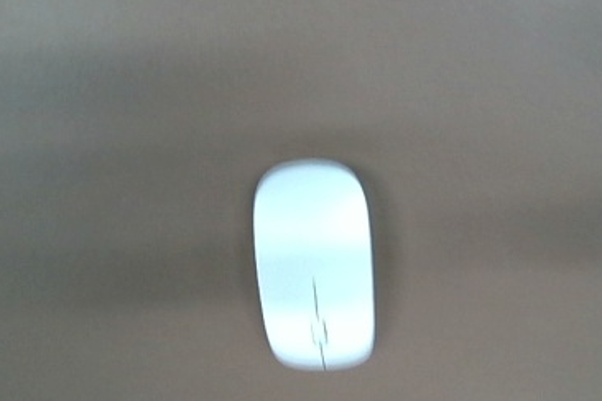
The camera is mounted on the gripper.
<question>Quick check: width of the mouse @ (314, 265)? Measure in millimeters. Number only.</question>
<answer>59</answer>
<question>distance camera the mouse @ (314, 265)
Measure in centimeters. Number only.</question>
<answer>32.3</answer>
